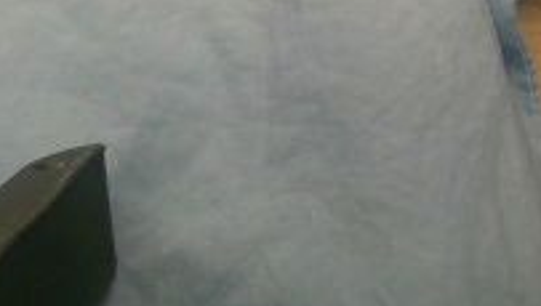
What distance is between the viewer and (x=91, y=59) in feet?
0.396

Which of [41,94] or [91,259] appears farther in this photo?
[41,94]

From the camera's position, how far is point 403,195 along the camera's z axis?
100mm

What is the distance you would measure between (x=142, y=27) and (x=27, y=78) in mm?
25

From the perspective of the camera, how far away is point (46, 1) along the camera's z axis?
0.129m

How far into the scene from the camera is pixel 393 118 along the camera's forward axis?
0.106 meters

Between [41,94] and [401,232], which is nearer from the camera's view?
[401,232]

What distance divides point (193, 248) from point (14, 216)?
0.120ft

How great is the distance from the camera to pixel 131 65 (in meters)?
0.119

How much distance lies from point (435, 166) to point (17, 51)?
89mm

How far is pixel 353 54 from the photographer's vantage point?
0.367ft

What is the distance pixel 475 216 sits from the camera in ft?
0.323

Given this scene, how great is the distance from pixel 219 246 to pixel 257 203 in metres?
0.010

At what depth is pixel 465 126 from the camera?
0.344 feet

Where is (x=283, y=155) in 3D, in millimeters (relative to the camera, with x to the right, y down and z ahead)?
(3, 0, 107)

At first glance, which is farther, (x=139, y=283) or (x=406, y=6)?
(x=406, y=6)

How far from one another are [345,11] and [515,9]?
0.035 m

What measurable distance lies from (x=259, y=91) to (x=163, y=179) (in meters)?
0.025

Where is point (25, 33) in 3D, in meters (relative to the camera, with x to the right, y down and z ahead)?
(-0.052, -0.026, 0.125)

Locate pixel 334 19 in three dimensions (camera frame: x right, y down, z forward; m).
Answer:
(0.013, -0.027, 0.116)

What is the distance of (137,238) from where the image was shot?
3.75 inches
